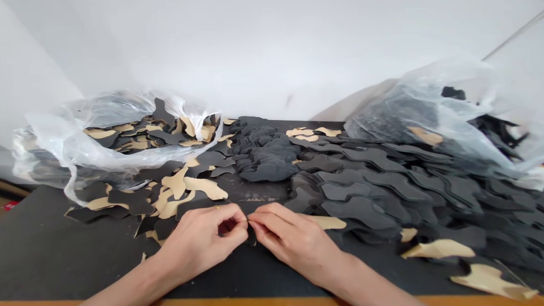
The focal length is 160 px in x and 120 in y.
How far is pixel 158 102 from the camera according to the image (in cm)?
33.2

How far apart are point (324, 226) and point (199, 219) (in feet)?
0.663

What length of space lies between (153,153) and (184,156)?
0.071 meters

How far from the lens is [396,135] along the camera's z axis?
1.477 feet

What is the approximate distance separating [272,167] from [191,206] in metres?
0.178

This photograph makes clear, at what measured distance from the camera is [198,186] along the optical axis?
0.297 m

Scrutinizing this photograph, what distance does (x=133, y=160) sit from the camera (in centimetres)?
24.2

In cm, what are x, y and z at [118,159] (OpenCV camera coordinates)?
(-25.5, 1.6, 22.1)

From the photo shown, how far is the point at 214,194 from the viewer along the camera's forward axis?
0.966ft

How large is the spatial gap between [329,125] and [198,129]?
1.585 ft

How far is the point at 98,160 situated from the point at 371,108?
652mm

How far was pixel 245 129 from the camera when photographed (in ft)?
1.422

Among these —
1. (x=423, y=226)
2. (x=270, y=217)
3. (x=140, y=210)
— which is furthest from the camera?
(x=423, y=226)

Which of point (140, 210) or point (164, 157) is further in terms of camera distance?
point (164, 157)

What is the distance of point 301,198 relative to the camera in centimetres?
30.4

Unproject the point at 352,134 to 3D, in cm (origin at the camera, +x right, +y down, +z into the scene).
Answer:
(24.6, -8.1, 55.7)

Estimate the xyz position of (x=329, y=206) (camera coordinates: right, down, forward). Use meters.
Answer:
(0.087, 0.112, 0.282)

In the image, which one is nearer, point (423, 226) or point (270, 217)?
point (270, 217)

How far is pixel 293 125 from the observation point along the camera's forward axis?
1.910 feet

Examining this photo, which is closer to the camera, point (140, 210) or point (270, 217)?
point (270, 217)

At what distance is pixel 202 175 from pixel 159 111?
236 mm

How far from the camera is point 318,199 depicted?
30.4 centimetres

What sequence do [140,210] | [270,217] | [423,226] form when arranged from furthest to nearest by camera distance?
[423,226]
[140,210]
[270,217]
